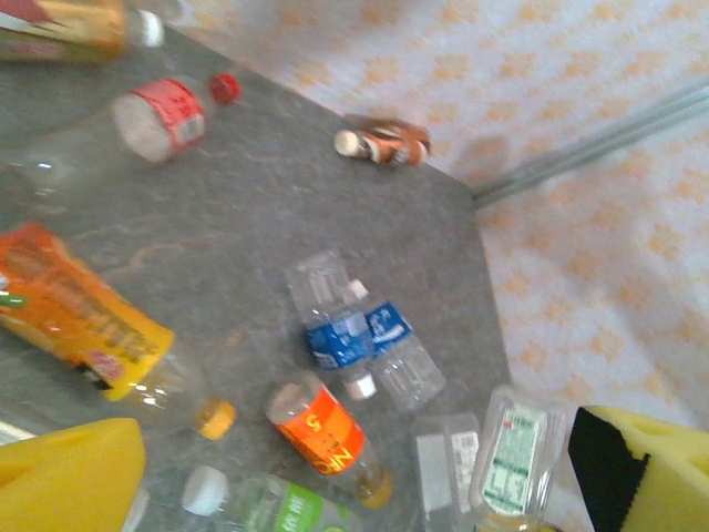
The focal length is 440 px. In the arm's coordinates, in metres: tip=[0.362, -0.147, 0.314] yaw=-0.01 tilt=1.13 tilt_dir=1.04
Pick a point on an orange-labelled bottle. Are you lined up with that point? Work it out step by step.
Orange-labelled bottle: pixel (327, 433)
Spot straight below the gripper: (25, 460)
Error right in the image ≈ 0.212 m
Error up in the image ≈ 0.025 m
Image right, in the arm's axes = (cos(yaw), sin(yaw)) = (cos(-0.01), sin(-0.01)) = (1.000, -0.010)
Image up, in the arm's axes = (-sin(yaw), cos(yaw)) = (0.010, 1.000)
Move = error right * image right + error up * image up = 0.212 * (1.000, -0.010) + 0.025 * (0.010, 1.000) = (0.212, 0.023) m
New position = tip + move = (0.362, -0.147) + (0.212, 0.023) = (0.574, -0.124) m
Length of the move = sqrt(0.212^2 + 0.023^2) = 0.213 m
Lined up (within 0.02 m)? 0.213 >= 0.02, so no
